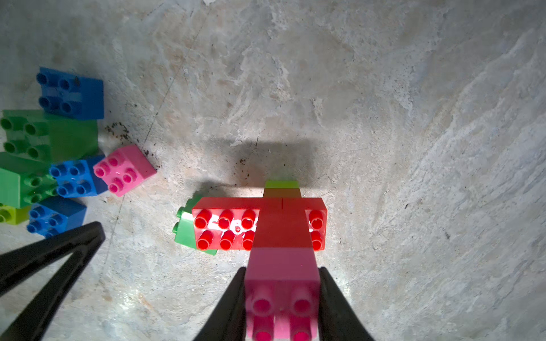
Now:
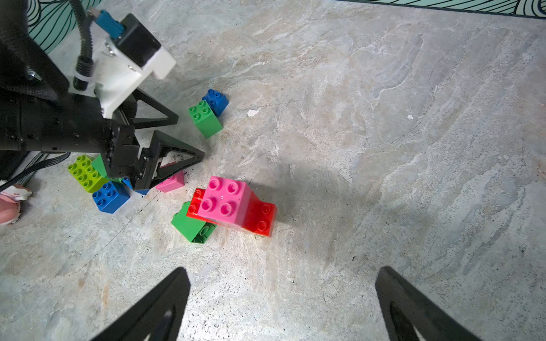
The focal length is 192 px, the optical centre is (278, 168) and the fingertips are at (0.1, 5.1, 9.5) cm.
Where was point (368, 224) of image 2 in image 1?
[429, 164]
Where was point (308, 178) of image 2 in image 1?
[345, 117]
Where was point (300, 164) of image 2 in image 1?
[330, 94]
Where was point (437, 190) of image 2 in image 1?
[533, 95]
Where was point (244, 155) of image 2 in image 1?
[230, 99]
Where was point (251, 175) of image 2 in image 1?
[255, 132]
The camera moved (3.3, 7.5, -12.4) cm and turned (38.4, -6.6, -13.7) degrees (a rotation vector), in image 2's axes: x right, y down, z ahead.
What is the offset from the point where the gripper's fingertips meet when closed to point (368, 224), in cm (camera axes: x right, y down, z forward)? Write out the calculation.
Match in image 1: (429, 164)
Lens distortion: small
Corrected for the turn = (429, 164) rotated by (-38.4, 6.6, 13.7) degrees = (513, 392)
Shift in y = 392 - 224 = 168 px
Pixels from centre = 392 - 168 = 224 px
Depth = (focal length * move down - pixels from centre * move ahead) / shift = (192 * 7.5 - 224 * (-12.4)) / 168 = (1440 - (-2777.6)) / 168 = 4217.6 / 168 = 25.1 cm
Right of the camera ~ 11.9 cm
Down from the camera ~ 6.8 cm
Offset = (right, down, depth) - fingertips = (11.9, 6.8, 25.1) - (0.1, 5.1, 9.5) = (11.8, 1.7, 15.6) cm
If I closed now, would that point be between the fingertips? no
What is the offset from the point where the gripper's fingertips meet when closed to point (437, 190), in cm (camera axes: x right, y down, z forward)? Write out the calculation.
Match in image 1: (533, 95)
Lens distortion: small
Corrected for the turn = (533, 95) rotated by (-38.4, 6.6, 13.7) degrees = (632, 314)
Shift in x = 632 - 437 = 195 px
Pixels from centre = 632 - 278 = 354 px
Depth = (focal length * move right - pixels from centre * move ahead) / shift = (192 * 3.3 - 354 * (-12.4)) / 195 = (633.6 - (-4389.6)) / 195 = 5023.2 / 195 = 25.8 cm
Right of the camera ~ 21.4 cm
Down from the camera ~ 2.7 cm
Offset = (right, down, depth) - fingertips = (21.4, 2.7, 25.8) - (0.1, 5.1, 9.5) = (21.3, -2.4, 16.3) cm
If I closed now, would that point be between the fingertips? no
